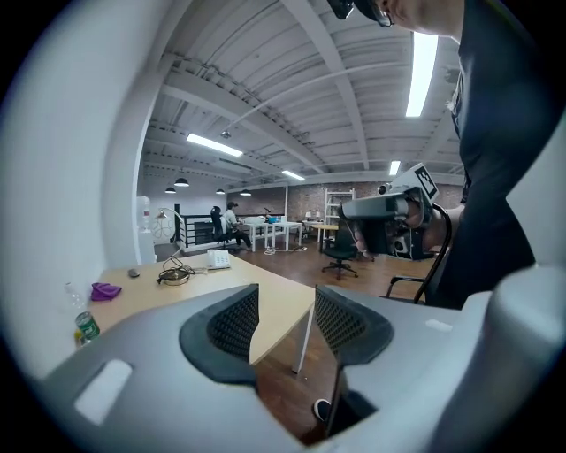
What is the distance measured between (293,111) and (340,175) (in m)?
3.467

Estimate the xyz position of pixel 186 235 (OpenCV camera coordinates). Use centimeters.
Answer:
(-254.4, 27.8, 297.9)

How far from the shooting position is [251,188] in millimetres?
5733

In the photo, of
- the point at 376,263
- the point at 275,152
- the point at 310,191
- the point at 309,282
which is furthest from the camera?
the point at 310,191

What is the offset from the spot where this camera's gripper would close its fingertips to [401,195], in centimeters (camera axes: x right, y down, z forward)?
(15.5, -9.4, 4.0)

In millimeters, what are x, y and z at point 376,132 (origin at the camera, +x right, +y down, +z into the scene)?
(1971, -2011, 2216)

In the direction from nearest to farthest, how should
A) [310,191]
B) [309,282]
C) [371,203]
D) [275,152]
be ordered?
[371,203]
[309,282]
[275,152]
[310,191]

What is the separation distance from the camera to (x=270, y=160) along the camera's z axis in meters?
4.527

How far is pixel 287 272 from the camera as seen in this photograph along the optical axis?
8.207ft

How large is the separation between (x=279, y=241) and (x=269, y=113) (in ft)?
12.823

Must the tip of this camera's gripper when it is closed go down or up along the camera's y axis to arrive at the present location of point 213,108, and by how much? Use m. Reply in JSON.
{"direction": "up", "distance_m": 1.712}

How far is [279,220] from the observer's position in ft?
14.444

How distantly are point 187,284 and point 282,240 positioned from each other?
4.533 m

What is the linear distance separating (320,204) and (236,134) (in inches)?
152.75

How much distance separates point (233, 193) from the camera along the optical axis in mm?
5798

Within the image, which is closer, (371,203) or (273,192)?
(371,203)

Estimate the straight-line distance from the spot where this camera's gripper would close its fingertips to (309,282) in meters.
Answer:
2.300

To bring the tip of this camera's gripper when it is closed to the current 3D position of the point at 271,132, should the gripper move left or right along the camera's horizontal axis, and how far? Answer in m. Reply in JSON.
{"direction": "left", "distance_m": 0.264}

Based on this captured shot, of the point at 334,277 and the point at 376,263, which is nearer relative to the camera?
the point at 334,277

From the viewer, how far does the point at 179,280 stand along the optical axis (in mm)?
582

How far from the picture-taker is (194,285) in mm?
599

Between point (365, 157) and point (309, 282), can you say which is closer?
point (309, 282)

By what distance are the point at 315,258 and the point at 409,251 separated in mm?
3287

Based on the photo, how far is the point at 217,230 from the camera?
2961 millimetres

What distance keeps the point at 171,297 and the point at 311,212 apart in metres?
5.253

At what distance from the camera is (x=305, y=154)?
3383 mm

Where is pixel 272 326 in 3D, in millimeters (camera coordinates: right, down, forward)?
(-45, 368, 418)
